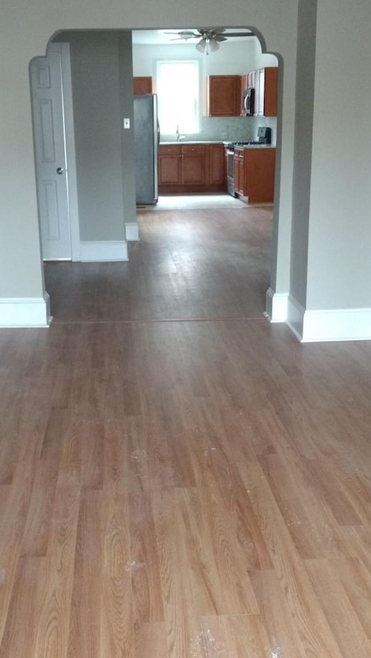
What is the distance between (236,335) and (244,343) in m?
0.17

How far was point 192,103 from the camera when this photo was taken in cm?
1291

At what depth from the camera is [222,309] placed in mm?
5396

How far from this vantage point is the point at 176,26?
14.6 ft

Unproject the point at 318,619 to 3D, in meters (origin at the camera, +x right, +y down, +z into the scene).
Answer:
(0.39, 0.86, 2.09)

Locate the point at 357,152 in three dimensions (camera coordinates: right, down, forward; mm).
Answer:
(1055, -1084, 4349)

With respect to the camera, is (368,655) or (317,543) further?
(317,543)

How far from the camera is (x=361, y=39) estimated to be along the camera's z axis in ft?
13.6

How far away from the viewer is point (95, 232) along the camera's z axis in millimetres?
7271

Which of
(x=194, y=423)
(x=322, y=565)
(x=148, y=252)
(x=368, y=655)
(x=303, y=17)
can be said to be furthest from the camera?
(x=148, y=252)

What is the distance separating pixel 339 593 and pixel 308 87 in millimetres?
3143

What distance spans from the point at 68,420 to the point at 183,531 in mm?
1119

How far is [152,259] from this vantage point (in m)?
7.28

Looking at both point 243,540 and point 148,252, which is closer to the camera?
point 243,540

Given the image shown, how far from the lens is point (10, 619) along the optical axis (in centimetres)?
207

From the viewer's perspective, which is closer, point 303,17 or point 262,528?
point 262,528

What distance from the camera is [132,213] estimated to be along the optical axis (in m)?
8.42

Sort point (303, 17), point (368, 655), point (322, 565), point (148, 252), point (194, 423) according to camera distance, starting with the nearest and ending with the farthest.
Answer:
point (368, 655) → point (322, 565) → point (194, 423) → point (303, 17) → point (148, 252)

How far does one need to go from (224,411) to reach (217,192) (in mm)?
9672

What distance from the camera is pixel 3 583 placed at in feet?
7.34

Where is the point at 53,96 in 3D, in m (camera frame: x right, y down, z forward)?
(-1.31, -2.31, 6.89)

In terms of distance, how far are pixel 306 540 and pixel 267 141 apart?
9.79 m

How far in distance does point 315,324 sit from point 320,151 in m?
1.10
